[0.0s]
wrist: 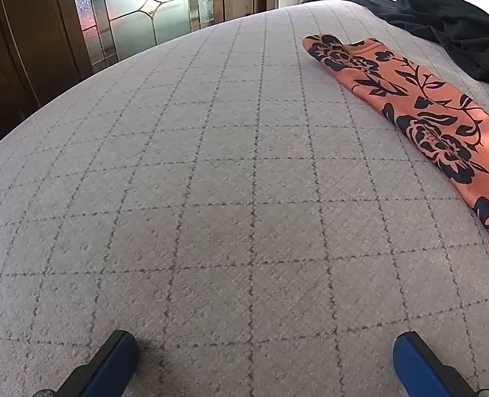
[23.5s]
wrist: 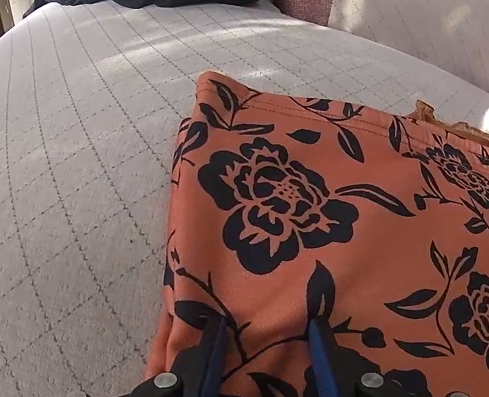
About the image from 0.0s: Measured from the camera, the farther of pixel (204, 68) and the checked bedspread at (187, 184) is pixel (204, 68).
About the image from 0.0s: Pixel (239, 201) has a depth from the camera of 15.5 centimetres.
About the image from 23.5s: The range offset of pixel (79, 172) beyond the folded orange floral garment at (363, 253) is 4.7 centimetres.
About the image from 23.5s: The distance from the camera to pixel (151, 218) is 16.5 centimetres.
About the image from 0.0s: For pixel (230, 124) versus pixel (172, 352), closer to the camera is pixel (172, 352).
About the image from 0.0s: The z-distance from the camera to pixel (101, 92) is 25.1 centimetres.
